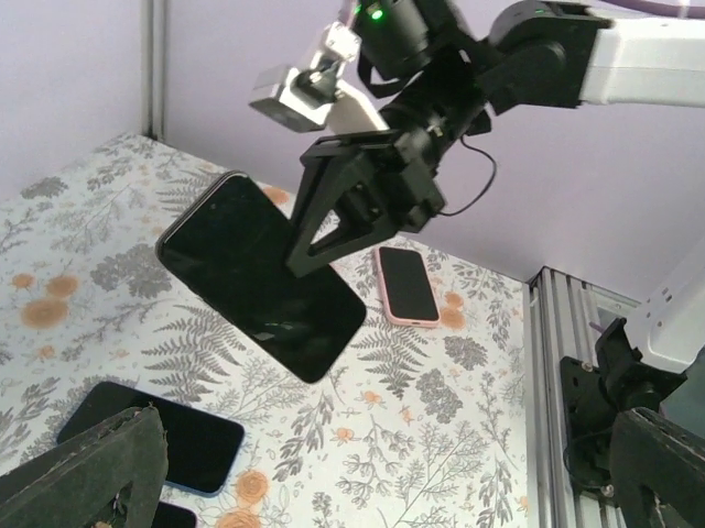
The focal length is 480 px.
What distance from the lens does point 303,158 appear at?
1.112ft

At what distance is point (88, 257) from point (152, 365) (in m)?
0.178

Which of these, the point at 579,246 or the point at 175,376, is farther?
the point at 579,246

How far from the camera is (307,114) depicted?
0.953 ft

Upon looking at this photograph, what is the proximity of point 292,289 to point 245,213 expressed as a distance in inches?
2.32

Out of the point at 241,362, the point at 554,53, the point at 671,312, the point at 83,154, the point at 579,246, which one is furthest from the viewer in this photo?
the point at 579,246

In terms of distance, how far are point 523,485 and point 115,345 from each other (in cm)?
45.4

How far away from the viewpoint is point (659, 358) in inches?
18.15

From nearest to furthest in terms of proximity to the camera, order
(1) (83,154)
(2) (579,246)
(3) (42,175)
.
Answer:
(3) (42,175) → (1) (83,154) → (2) (579,246)

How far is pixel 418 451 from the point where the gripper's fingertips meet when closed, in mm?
439

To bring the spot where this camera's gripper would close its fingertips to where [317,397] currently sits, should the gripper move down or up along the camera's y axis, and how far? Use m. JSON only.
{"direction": "down", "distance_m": 0.110}

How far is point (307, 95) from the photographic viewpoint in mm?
288

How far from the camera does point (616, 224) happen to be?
745mm

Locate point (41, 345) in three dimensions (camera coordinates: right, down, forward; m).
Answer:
(-0.306, 0.081, 0.484)

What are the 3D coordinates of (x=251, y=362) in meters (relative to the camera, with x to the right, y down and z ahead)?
(-0.110, 0.108, 0.530)

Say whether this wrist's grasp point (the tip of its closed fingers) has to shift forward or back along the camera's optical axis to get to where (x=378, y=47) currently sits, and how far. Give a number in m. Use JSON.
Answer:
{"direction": "forward", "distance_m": 0.230}

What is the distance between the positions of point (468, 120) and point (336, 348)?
193 millimetres

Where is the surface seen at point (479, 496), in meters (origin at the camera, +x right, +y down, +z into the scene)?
(0.130, 0.237, 0.477)

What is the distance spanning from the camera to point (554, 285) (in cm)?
78.9

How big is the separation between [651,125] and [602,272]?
0.261 m

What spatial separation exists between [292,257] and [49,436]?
0.973 ft

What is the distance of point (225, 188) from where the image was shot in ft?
0.917

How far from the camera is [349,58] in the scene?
0.930 feet

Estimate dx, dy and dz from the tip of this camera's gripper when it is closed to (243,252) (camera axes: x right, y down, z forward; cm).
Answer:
(-7.2, -4.1, 19.3)

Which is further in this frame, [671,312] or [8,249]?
[8,249]

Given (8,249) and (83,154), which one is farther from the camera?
(83,154)

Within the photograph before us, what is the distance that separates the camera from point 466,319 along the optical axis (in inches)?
26.51
